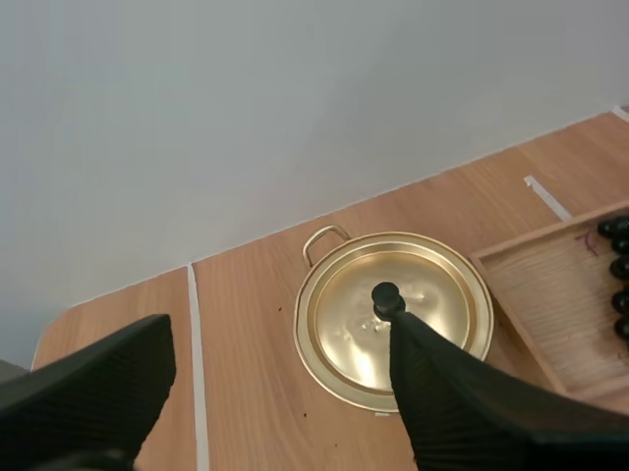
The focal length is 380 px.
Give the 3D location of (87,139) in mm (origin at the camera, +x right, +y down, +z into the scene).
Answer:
(-223, -89, 361)

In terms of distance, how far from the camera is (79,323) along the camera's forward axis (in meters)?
0.505

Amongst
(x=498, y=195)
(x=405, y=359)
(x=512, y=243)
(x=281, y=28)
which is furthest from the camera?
(x=498, y=195)

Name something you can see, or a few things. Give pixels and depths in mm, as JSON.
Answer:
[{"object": "black knob", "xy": [387, 294], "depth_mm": 313}]

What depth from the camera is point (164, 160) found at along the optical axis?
39.9 centimetres

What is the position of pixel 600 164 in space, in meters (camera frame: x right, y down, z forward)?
(0.343, -0.084, 0.463)

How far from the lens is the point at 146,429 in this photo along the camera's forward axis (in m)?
0.099

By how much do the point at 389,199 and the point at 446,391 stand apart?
17.66 inches

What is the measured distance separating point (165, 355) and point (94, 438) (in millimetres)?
33

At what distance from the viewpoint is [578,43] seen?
425 millimetres

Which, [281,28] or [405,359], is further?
[281,28]

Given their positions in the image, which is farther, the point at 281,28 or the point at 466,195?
the point at 466,195

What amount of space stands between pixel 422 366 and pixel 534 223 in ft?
1.360

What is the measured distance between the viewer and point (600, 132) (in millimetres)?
493

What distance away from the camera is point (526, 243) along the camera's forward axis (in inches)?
15.77

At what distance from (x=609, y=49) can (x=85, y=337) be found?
0.731 m

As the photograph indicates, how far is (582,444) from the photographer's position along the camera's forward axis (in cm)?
4.7

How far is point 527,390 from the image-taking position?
68 millimetres
